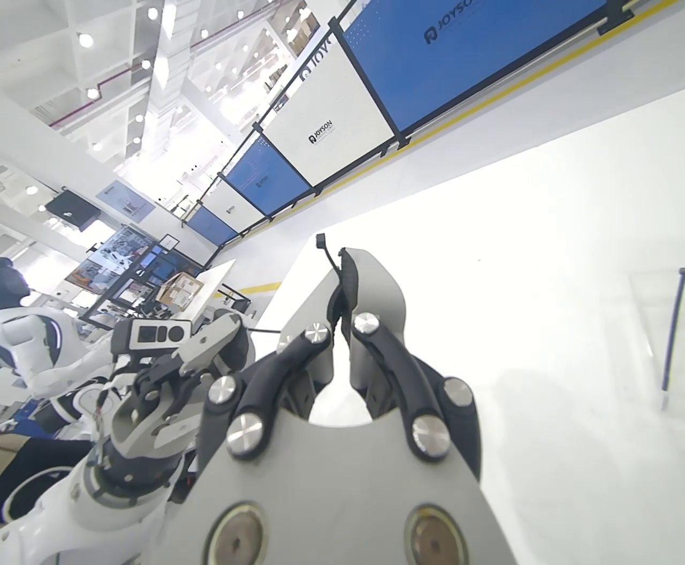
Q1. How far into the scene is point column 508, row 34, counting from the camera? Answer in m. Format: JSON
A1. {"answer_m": 1.64}

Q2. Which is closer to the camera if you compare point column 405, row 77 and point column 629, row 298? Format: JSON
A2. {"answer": "point column 629, row 298"}

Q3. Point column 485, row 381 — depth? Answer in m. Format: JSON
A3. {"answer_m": 0.25}

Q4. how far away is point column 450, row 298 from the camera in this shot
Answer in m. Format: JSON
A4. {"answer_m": 0.33}

